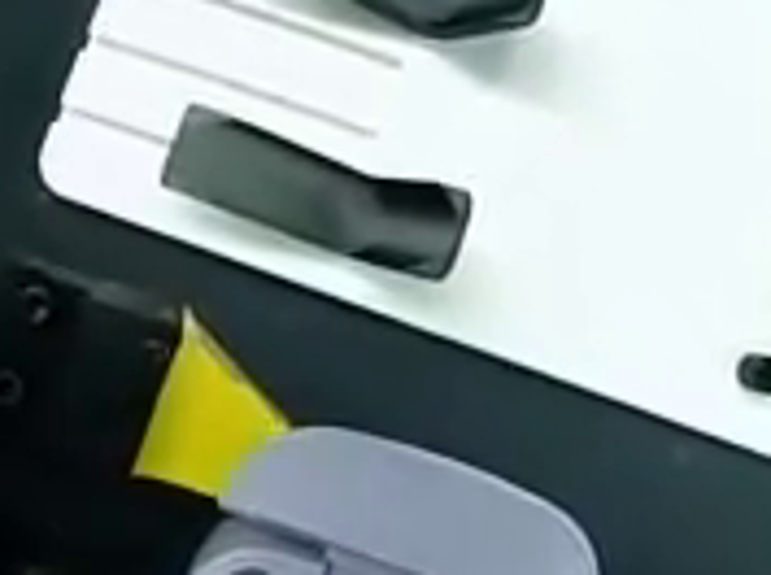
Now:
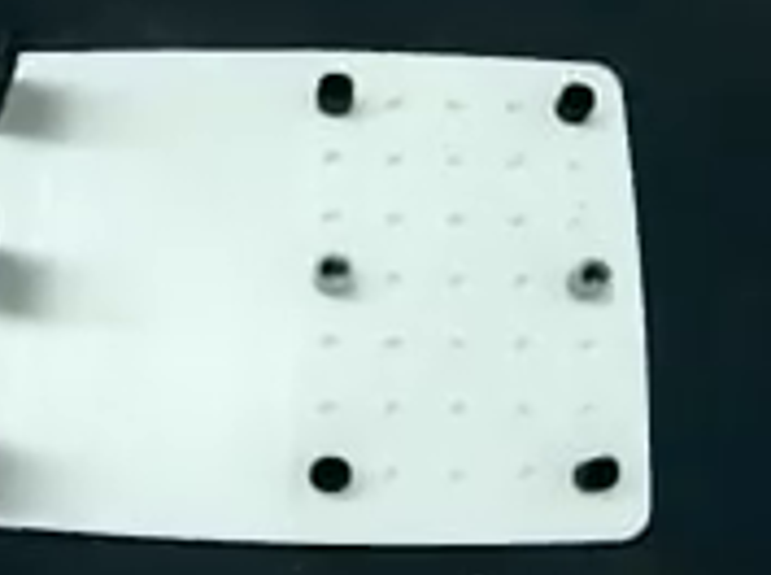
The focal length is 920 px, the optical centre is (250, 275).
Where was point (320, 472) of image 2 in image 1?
[759, 369]
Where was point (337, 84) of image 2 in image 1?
out of view
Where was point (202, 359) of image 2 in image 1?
[676, 205]
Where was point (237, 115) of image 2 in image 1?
out of view
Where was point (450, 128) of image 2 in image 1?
out of view
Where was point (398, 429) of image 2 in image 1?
out of view
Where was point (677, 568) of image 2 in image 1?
out of view
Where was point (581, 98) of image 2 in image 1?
out of view
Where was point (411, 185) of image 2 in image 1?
out of view
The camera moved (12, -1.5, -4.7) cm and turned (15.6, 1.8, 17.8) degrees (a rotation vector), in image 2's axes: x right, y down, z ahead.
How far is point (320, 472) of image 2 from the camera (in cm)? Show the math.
In image 1: (759, 369)
Lens distortion: too large to triangulate
Depth by eye ~ 25.9 cm
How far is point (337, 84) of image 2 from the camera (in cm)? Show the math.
In image 1: out of view, so can't triangulate
Depth by eye ~ 28.9 cm
